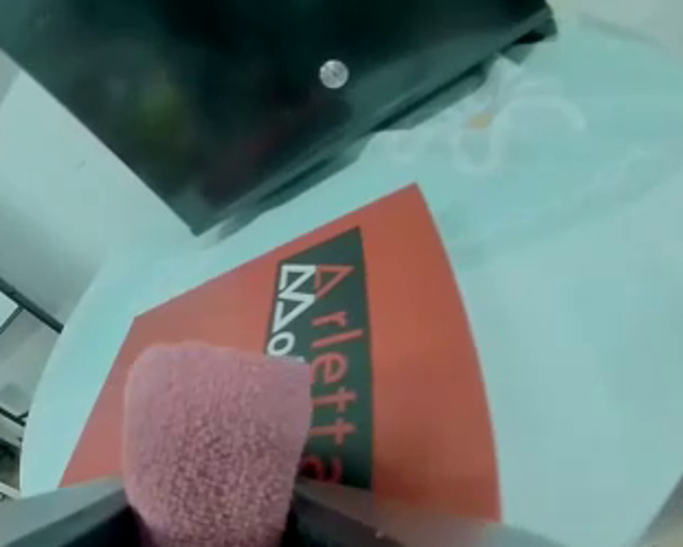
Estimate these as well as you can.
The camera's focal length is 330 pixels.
What's the z-distance of the cloth at (209, 453) from the camera in mm? Digits only.
59
Let me know the depth of the point at (20, 403). In mm, please. Digits only.
1512
What's the camera depth reading for the book at (427, 389) in mm? Digits only.
104
Using depth, how far is the point at (99, 36) from the point at (374, 168) in mm? Digits only.
251
Depth estimate for the point at (51, 38), please. In mm, please. Digits only.
177
Estimate the real-world distance between the book at (427, 389) and the cloth at (209, 453). In mm, please. Digits only.
69
